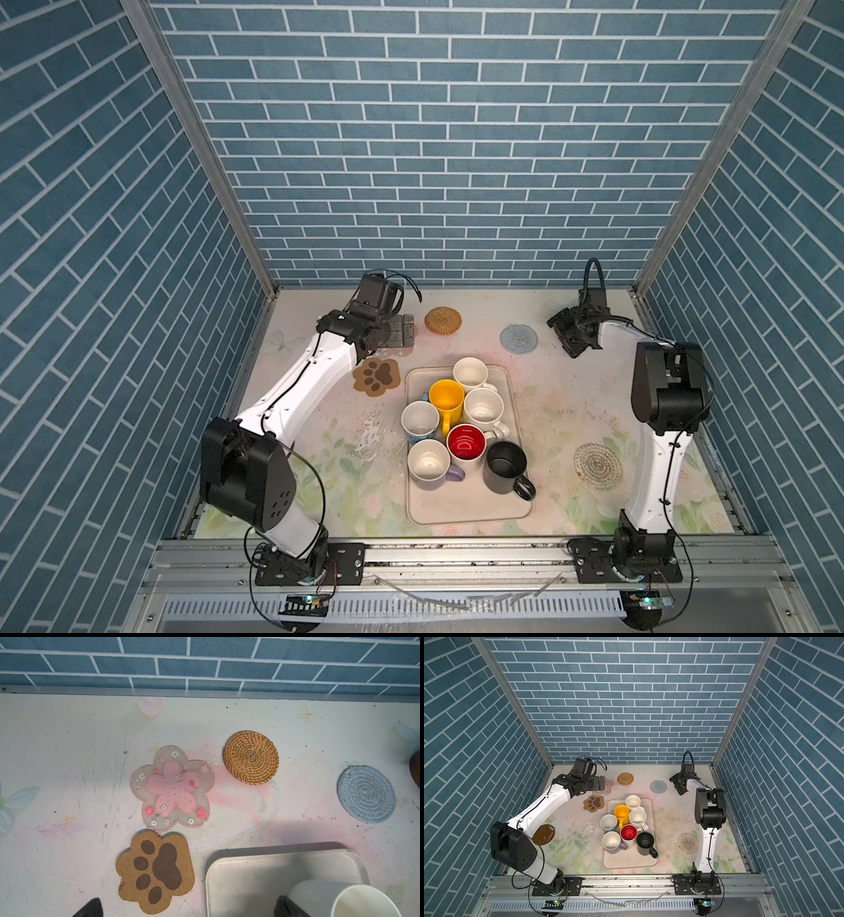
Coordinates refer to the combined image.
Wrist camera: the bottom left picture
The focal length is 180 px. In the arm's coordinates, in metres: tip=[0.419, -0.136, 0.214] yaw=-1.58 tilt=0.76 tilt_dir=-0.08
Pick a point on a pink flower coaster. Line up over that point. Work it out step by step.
Pink flower coaster: at (173, 789)
Where the gripper would land: (178, 872)
Error right in the image ≈ -0.012 m
Error up in the image ≈ 0.134 m
Image right, in the arm's axes = (cos(yaw), sin(yaw)) = (cos(-1.58), sin(-1.58)) = (-0.009, -1.000)
Image up, in the arm's axes = (-sin(yaw), cos(yaw)) = (1.000, -0.009)
Move = error right * image right + error up * image up = -0.012 * (-0.009, -1.000) + 0.134 * (1.000, -0.009) = (0.134, 0.011) m
Goal = tip + move = (0.419, -0.136) + (0.134, 0.011) = (0.553, -0.125) m
Distance to move = sqrt(0.134^2 + 0.011^2) = 0.134 m
Lined up already (within 0.02 m)? 0.134 >= 0.02, so no
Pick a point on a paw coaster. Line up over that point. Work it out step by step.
Paw coaster: at (155, 873)
Where the gripper would land: (178, 872)
Error right in the image ≈ -0.038 m
Error up in the image ≈ -0.001 m
Image right, in the arm's axes = (cos(yaw), sin(yaw)) = (cos(-1.58), sin(-1.58)) = (-0.009, -1.000)
Image up, in the arm's axes = (-sin(yaw), cos(yaw)) = (1.000, -0.009)
Move = error right * image right + error up * image up = -0.038 * (-0.009, -1.000) + (-0.001) * (1.000, -0.009) = (-0.001, 0.038) m
Goal = tip + move = (0.419, -0.136) + (-0.001, 0.038) = (0.418, -0.098) m
Distance to move = sqrt((-0.001)^2 + 0.038^2) = 0.038 m
Lined up already (within 0.02 m)? 0.038 >= 0.02, so no
